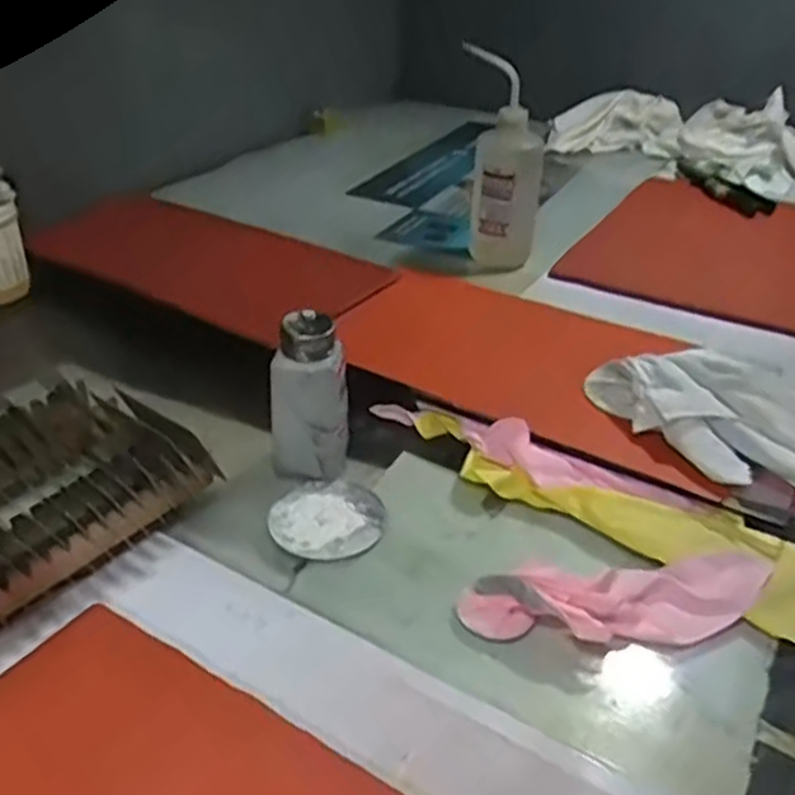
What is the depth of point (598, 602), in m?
0.500
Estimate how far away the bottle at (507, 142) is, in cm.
86.3
